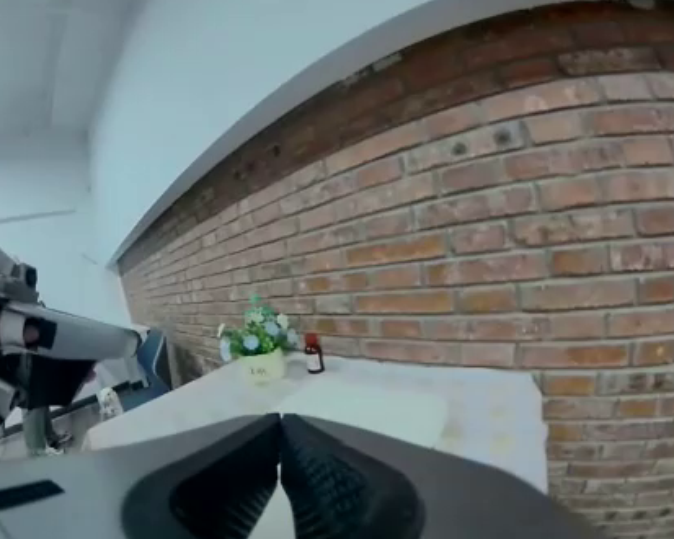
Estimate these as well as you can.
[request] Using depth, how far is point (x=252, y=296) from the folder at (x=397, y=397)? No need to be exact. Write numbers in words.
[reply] twenty-four inches
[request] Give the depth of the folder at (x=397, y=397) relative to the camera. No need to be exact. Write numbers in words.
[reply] fourteen inches
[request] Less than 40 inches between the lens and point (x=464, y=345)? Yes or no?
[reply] yes
